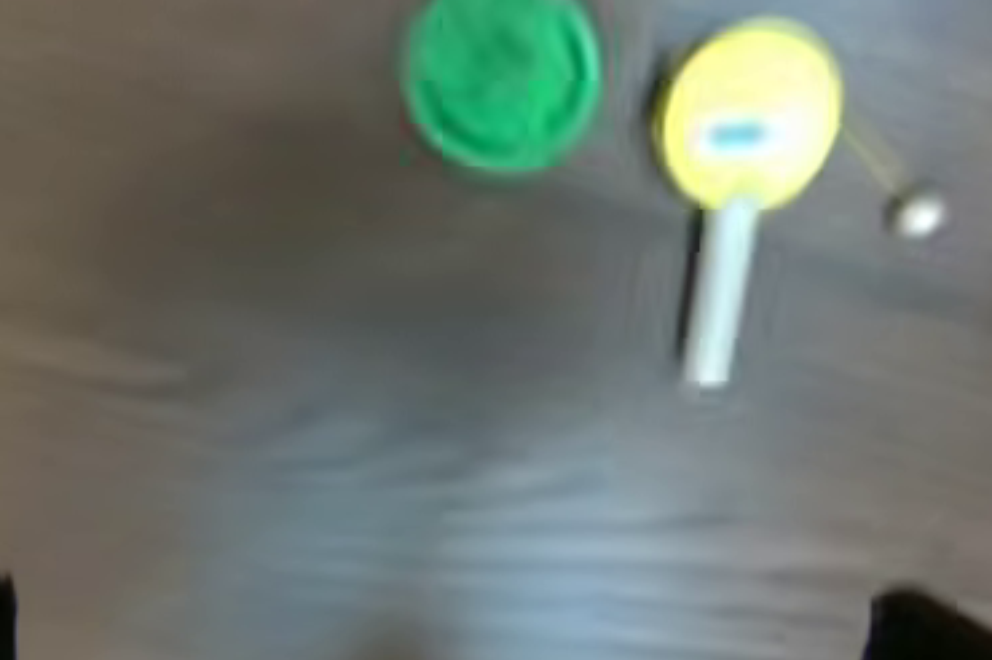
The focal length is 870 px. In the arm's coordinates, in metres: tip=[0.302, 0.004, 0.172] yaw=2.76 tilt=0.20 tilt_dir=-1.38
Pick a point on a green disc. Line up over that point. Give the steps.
Green disc: at (500, 65)
Going straight down, the gripper lands at: (510, 243)
Offset right in the picture ≈ -0.004 m
Offset up in the picture ≈ 0.056 m
Picture right, in the arm's axes = (cos(yaw), sin(yaw)) = (cos(2.76), sin(2.76)) = (-0.928, 0.372)
Picture up, in the arm's axes = (-sin(yaw), cos(yaw)) = (-0.372, -0.928)
Move = offset right * picture right + offset up * picture up = -0.004 * (-0.928, 0.372) + 0.056 * (-0.372, -0.928) = (-0.017, -0.053) m
Target = tip + move = (0.302, 0.004) + (-0.017, -0.053) = (0.285, -0.049) m
Distance to move = sqrt((-0.017)^2 + (-0.053)^2) = 0.056 m
Lined up before moving (within 0.02 m)? 0.056 >= 0.02, so no
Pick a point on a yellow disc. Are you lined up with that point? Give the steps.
Yellow disc: at (746, 114)
Going straight down, the gripper lands at: (510, 243)
Offset right in the picture ≈ 0.066 m
Offset up in the picture ≈ 0.044 m
Picture right, in the arm's axes = (cos(yaw), sin(yaw)) = (cos(2.76), sin(2.76)) = (-0.928, 0.372)
Picture up, in the arm's axes = (-sin(yaw), cos(yaw)) = (-0.372, -0.928)
Move = offset right * picture right + offset up * picture up = 0.066 * (-0.928, 0.372) + 0.044 * (-0.372, -0.928) = (-0.078, -0.016) m
Target = tip + move = (0.302, 0.004) + (-0.078, -0.016) = (0.224, -0.012) m
Distance to move = sqrt((-0.078)^2 + (-0.016)^2) = 0.080 m
Lined up (within 0.02 m)? 0.080 >= 0.02, so no
